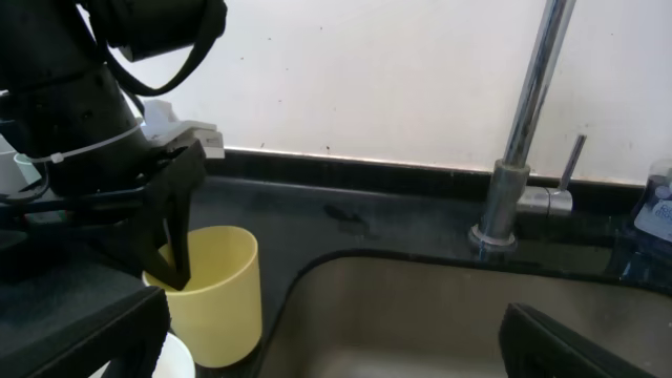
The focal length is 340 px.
How much extra depth does the surface at (369, 41) have over the surface at (287, 265)? -> around 7.0 centimetres
How far from the surface at (252, 180) is the surface at (235, 61)? -> around 17.2 centimetres
So how far away from us is the surface at (235, 61) in this picture? -> around 47.2 centimetres
The surface at (97, 322) and the surface at (252, 180): which is further from the camera? -> the surface at (252, 180)
What distance separates the surface at (273, 16) from the camera? -> around 43.9 centimetres
Estimate the real-world distance between the surface at (287, 265) and the surface at (97, 322). -> around 29.7 centimetres
What's the camera depth reading for the surface at (285, 201)? -> around 48.8 centimetres
